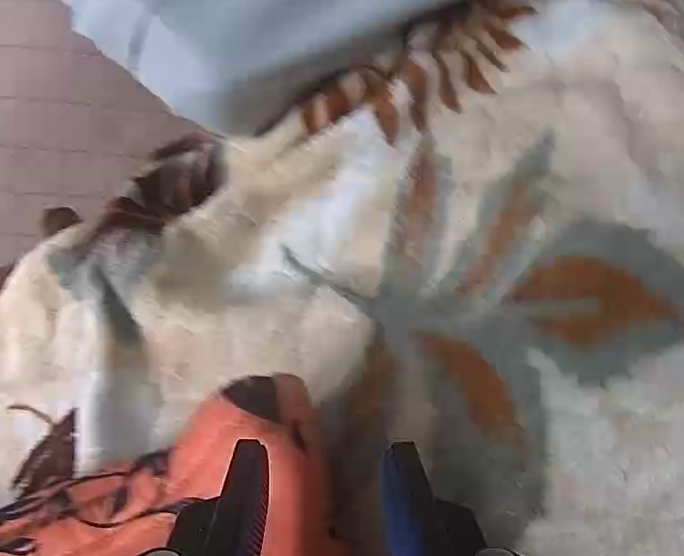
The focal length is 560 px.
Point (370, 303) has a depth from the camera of 7.9 in.
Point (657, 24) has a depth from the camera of 8.9 in.
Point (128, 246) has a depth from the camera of 9.5 in.
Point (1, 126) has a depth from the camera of 12.4 in.
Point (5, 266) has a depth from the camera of 13.4 in.
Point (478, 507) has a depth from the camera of 5.9 in.
